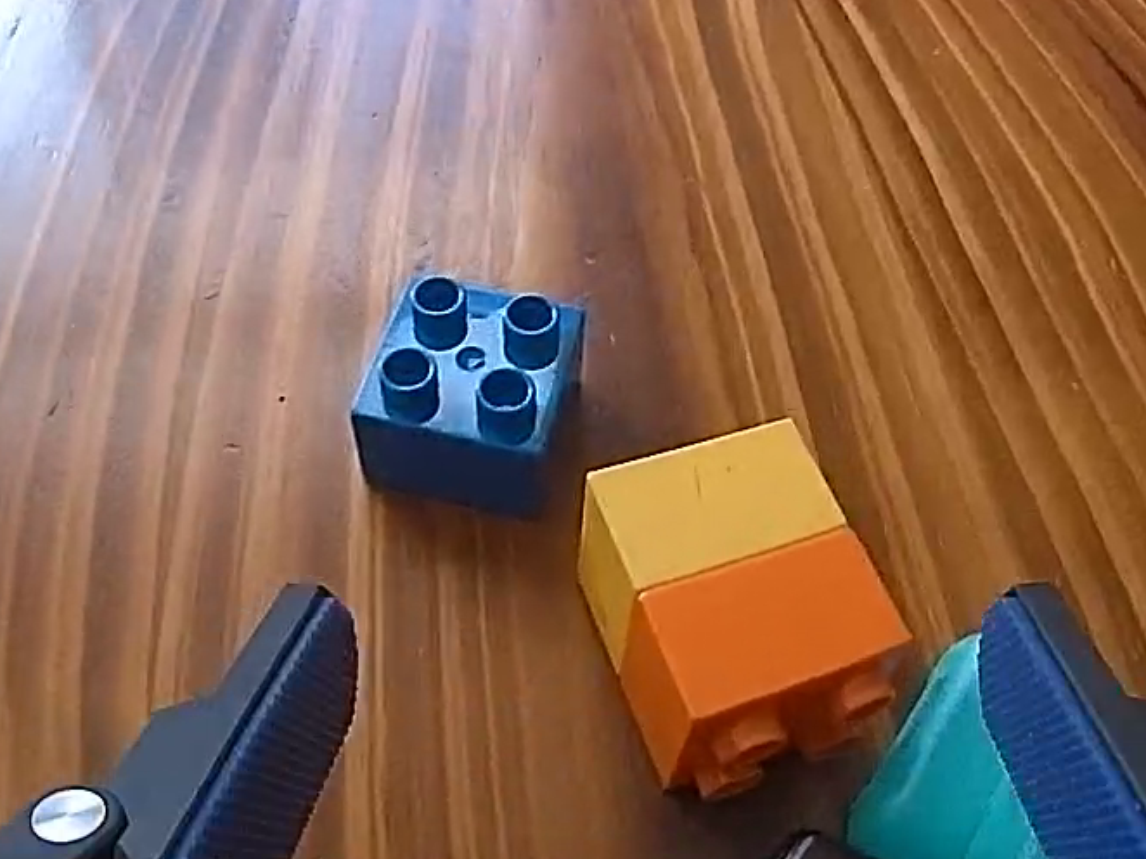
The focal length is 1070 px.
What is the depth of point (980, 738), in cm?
13.6
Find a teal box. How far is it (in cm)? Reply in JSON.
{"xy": [940, 809], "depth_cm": 12.9}
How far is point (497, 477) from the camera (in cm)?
16.4
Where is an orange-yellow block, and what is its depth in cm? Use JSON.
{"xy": [786, 645], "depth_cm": 12.8}
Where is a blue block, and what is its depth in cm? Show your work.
Pixel: (469, 378)
Endpoints: (442, 498), (489, 288)
Size in pixels = sqrt((489 - 442)^2 + (498 - 288)^2) = 215 px
Physical size ≈ 3.5 cm
Distance from the camera = focal length * physical size / size in pixels = 1070 * 3.5 / 215 = 17.4 cm
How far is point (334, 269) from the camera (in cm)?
20.4
